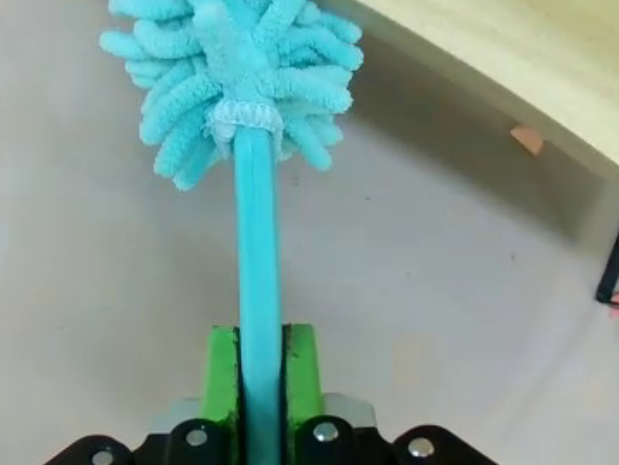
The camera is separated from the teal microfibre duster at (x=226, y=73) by 5 inches.
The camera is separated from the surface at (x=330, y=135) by 6 inches.
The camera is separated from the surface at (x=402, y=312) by 13 inches.
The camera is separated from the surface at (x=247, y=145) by 5 inches.
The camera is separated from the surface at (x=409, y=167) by 13 inches.
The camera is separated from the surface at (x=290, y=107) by 6 inches.
